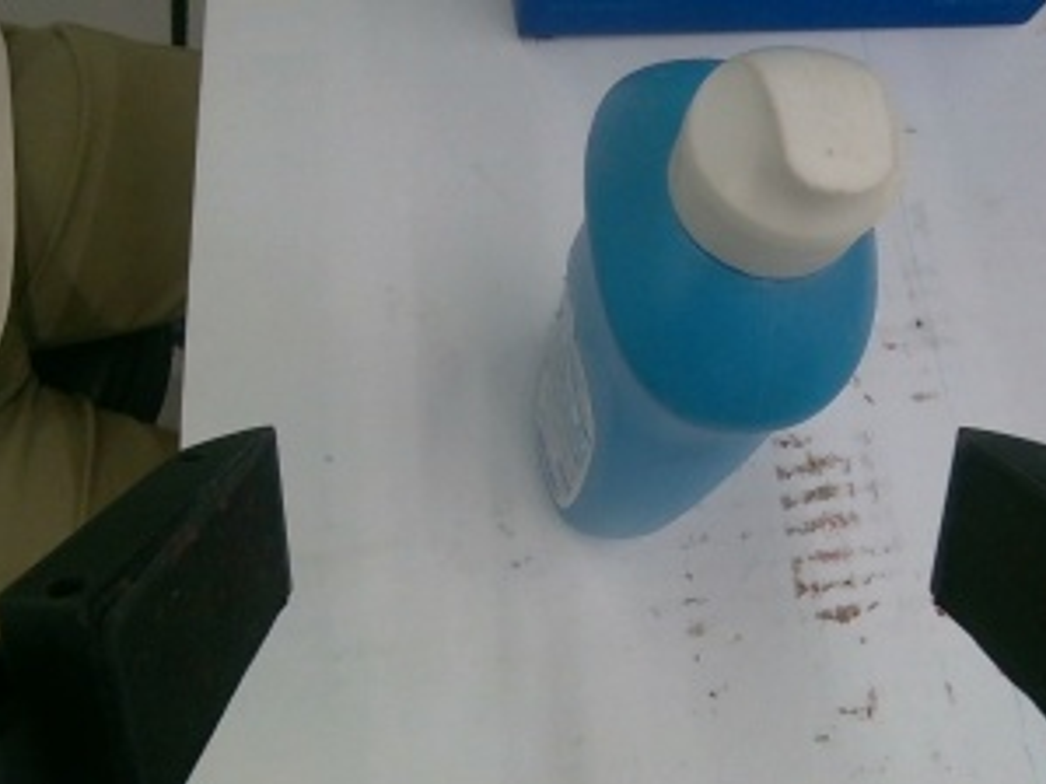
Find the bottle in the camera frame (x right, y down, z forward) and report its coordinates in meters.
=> (0.028, -0.037, 0.103)
